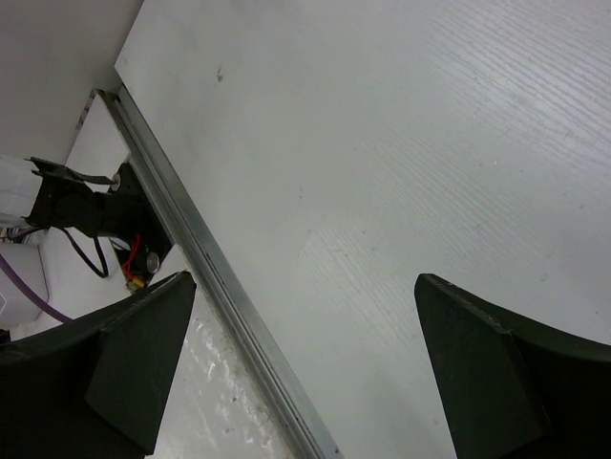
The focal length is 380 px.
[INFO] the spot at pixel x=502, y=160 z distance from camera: 26.8 cm.
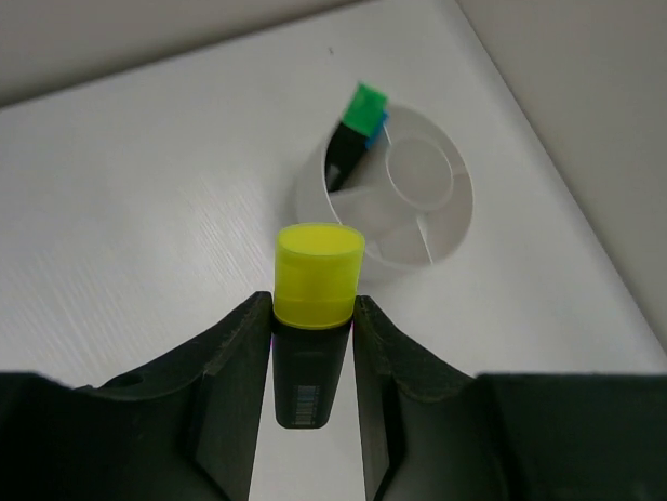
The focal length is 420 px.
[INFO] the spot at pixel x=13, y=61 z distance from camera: 31.4 cm.
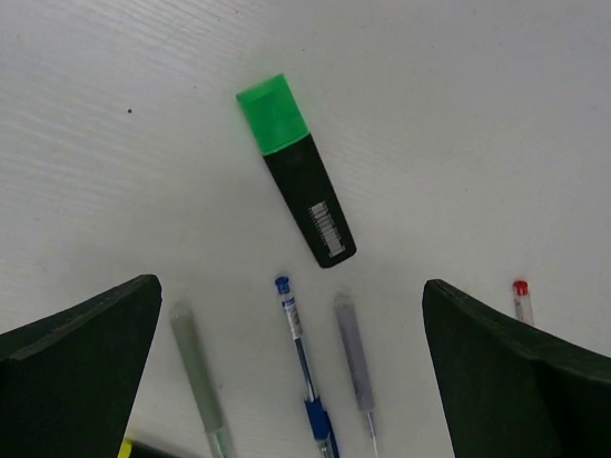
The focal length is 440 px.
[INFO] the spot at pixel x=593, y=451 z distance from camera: 6.1 cm.
